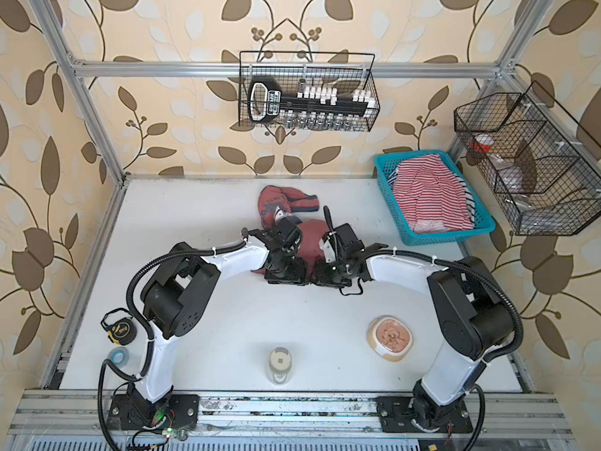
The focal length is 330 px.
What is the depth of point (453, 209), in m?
1.05
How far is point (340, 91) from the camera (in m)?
0.97
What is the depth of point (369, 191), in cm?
119.2
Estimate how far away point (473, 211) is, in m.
1.02
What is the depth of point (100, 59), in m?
0.93
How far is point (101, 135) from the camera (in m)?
1.10
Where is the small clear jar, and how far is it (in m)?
(279, 367), 0.725 m
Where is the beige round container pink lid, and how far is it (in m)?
(390, 337), 0.840 m
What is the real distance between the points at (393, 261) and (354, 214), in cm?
49.5
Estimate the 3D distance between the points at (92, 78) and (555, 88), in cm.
120.0
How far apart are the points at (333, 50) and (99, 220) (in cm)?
92.6
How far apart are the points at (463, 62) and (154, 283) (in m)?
0.99
